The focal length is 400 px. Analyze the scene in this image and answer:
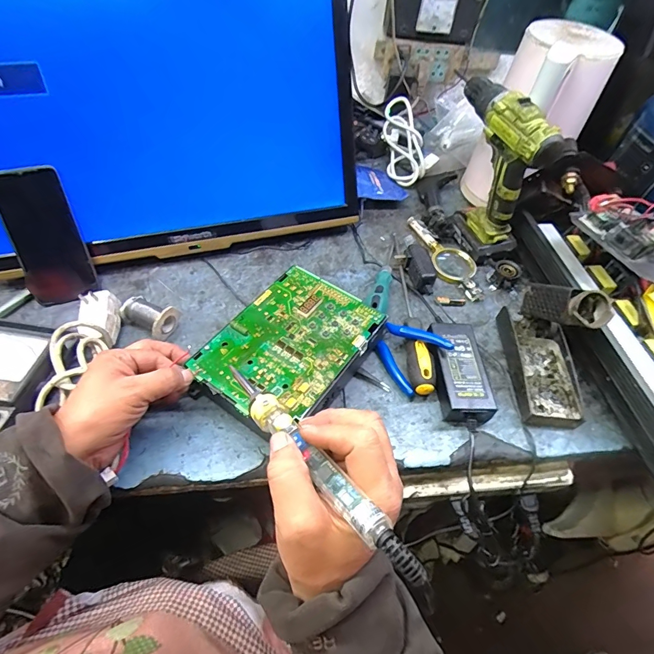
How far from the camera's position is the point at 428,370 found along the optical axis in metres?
0.487

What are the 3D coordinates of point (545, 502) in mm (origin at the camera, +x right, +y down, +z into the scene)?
(650, 523, 1199)

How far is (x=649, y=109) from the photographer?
0.655 metres

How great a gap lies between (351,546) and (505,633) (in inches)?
44.08

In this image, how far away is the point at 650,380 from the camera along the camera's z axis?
1.538ft

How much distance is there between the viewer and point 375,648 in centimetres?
26.0

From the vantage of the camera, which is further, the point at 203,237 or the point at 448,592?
the point at 448,592

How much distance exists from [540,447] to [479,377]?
0.343 ft

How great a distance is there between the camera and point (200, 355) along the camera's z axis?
450mm

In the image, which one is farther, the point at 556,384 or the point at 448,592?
the point at 448,592

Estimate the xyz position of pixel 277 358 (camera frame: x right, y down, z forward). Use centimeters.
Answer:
(-5.5, 3.5, 45.0)

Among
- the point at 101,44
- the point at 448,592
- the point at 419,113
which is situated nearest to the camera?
the point at 101,44

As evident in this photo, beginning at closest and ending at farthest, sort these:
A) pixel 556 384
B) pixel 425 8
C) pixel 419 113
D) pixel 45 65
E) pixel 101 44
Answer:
pixel 101 44
pixel 45 65
pixel 556 384
pixel 425 8
pixel 419 113

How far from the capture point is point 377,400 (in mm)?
491

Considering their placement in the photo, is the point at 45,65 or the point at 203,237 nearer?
the point at 45,65

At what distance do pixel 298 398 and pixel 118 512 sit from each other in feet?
3.030

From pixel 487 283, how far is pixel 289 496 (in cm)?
50.4

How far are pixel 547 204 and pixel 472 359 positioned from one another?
34.1 centimetres

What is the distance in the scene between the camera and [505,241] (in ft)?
2.119

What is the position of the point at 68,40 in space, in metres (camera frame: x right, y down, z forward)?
(-0.235, -0.261, 0.367)

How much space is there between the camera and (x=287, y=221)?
623 mm

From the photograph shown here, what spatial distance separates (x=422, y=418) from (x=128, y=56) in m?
0.520

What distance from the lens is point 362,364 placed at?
51.7 centimetres
